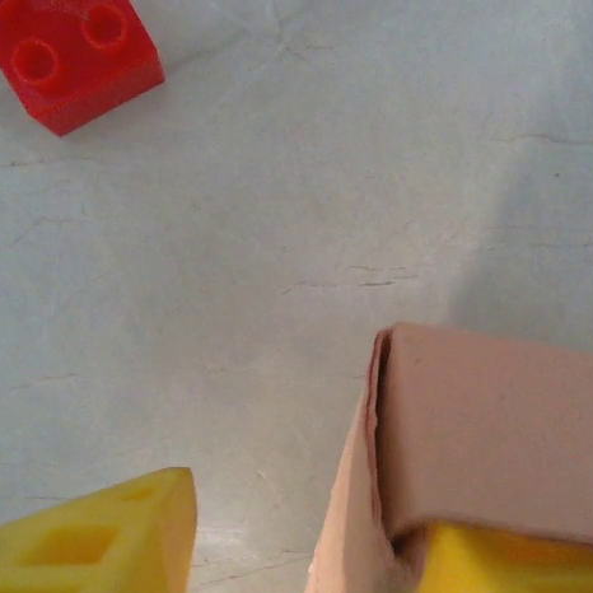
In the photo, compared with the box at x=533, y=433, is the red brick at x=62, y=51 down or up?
Up.

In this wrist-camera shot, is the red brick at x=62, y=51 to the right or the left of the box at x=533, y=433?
Left.

